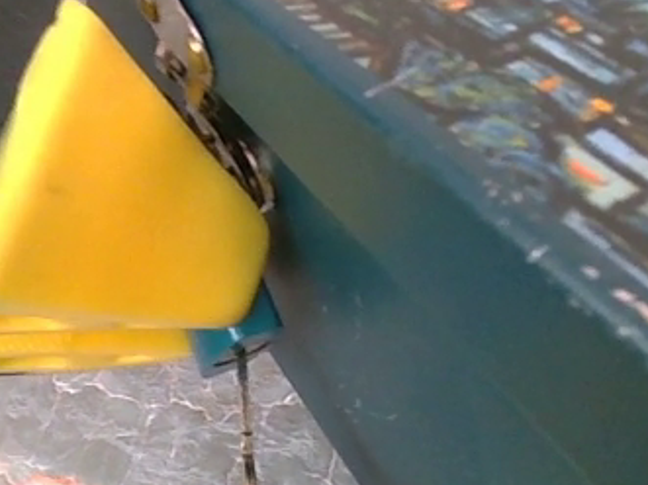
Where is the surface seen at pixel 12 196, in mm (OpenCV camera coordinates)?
(-31, -5, 75)

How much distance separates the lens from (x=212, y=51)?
8.8 centimetres

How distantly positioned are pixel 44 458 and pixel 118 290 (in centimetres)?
16.1

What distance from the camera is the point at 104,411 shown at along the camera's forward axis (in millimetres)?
218

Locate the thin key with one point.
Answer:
(245, 458)

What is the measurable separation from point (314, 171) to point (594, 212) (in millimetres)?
32

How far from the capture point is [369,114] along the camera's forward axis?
65mm

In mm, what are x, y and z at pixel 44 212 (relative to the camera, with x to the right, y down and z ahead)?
(-29, -3, 77)

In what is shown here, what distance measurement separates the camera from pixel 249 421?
193 mm

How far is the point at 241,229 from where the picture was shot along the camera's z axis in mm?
94

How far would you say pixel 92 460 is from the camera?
212 mm

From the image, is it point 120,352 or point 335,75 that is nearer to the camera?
point 335,75

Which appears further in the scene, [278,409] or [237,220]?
[278,409]

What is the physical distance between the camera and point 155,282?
86 millimetres

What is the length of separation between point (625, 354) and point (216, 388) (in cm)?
16.8

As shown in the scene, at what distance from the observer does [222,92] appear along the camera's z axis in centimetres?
9.1

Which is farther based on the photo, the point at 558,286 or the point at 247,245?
the point at 247,245
